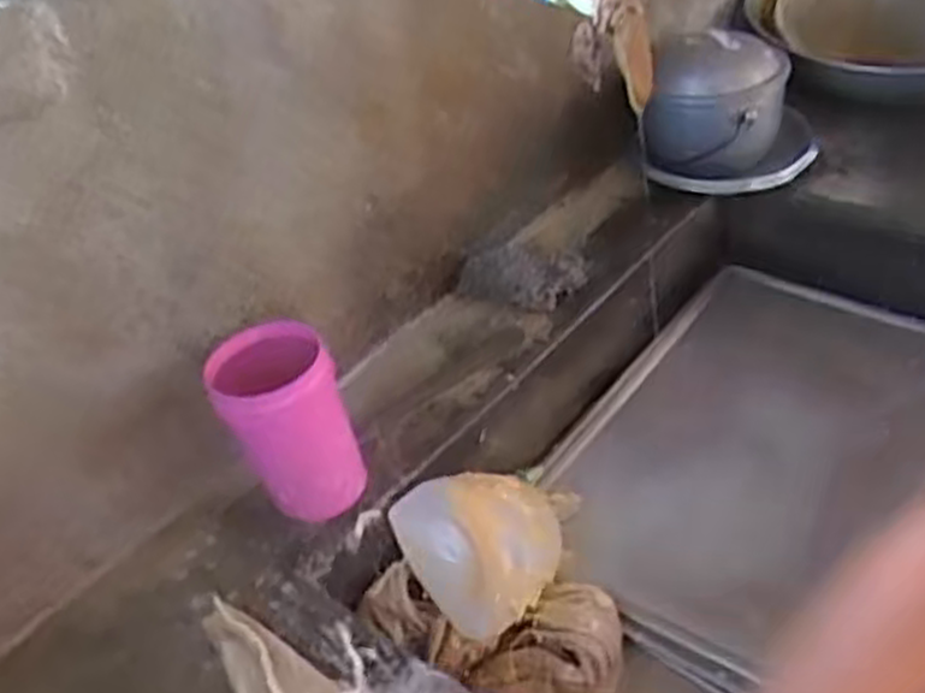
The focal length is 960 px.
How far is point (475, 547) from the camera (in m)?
0.78
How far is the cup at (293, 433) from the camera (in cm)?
74.4
